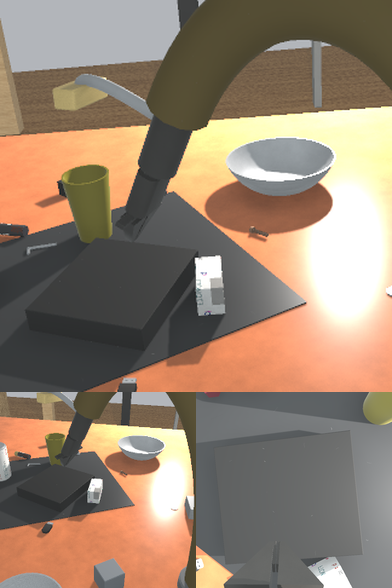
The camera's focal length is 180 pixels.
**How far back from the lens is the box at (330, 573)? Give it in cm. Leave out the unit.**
21.8

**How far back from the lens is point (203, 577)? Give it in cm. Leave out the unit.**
25.9

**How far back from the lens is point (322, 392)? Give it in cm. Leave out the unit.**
25.5

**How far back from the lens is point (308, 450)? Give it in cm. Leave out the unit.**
22.4

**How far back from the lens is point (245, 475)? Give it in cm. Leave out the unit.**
22.5

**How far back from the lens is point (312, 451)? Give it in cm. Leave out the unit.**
22.4

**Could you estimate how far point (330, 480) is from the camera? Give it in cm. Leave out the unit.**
22.4

